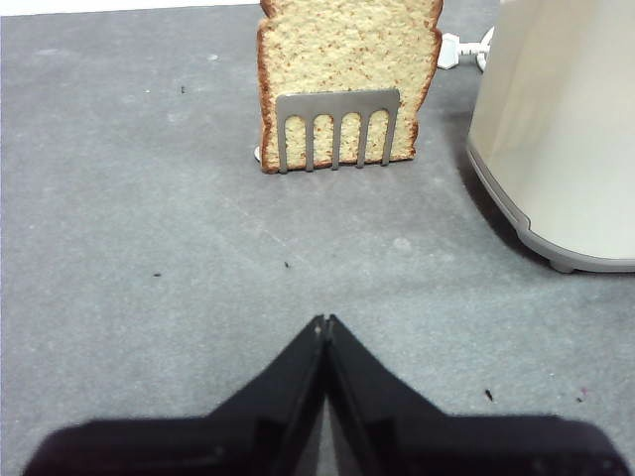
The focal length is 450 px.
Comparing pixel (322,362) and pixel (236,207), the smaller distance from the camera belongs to pixel (322,362).
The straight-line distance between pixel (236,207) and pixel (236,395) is 0.219 m.
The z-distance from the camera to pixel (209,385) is 0.201 m.
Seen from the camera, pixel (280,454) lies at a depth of 0.071 m.
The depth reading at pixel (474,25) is 0.567 m.
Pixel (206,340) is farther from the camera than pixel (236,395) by 0.131 m.
